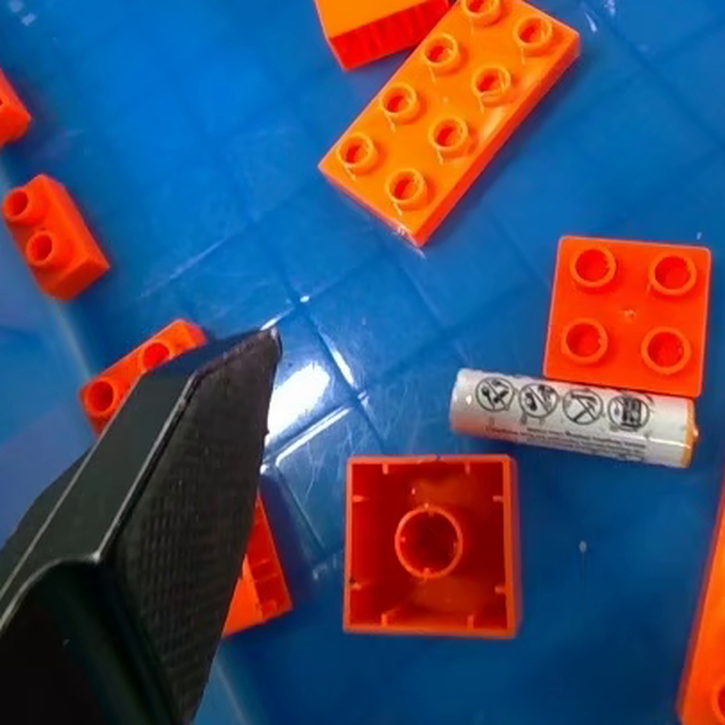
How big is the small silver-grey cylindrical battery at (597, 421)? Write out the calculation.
Actual size ≈ 4.7 cm
Edge pixels: (450, 402), (696, 434)
Size in the image = sqrt((696 - 450)^2 + (434 - 402)^2) = 248 px
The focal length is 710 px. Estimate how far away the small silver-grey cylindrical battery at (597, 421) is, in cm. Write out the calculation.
Depth = focal length * actual size / size in the image = 710 * 4.7 / 248 = 13.5 cm
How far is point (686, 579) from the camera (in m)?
0.13
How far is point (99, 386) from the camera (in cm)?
16.0
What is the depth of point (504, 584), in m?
0.13
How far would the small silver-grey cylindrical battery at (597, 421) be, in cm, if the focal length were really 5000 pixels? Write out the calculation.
Depth = focal length * actual size / size in the image = 5000 * 4.7 / 248 = 94.8 cm
